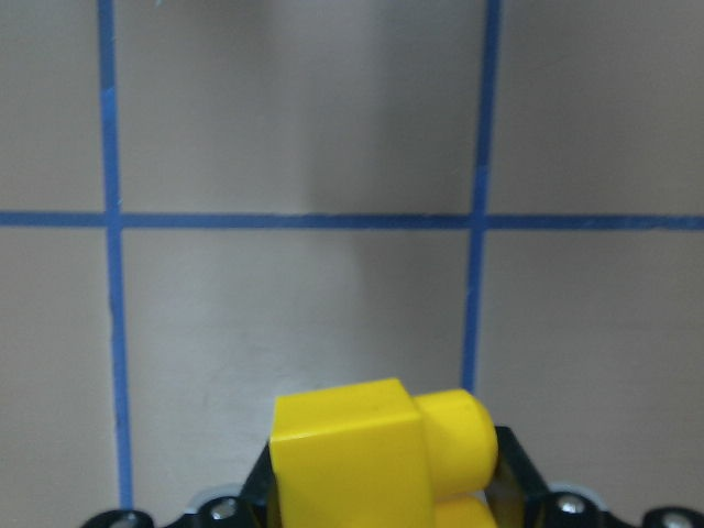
Input: What's the range from the camera to the spot at pixel (167, 330)?
Output: 0.352 m.
Input: How far off is the spot at pixel (448, 26) from whoever took this picture?
Output: 0.329 m.
Input: depth of the spot at pixel (359, 64)
Output: 0.331 m.
Input: depth of the spot at pixel (151, 353)
Output: 0.354 m.
Input: Distance of the spot at pixel (151, 353) relative to the spot at pixel (167, 330)?
Output: 0.020 m.
Input: Tell me the distance between the camera and the spot at pixel (605, 476).
Output: 0.377 m.
Input: what is distance between the spot at pixel (448, 26) and the spot at pixel (147, 432)
Output: 0.344 m.
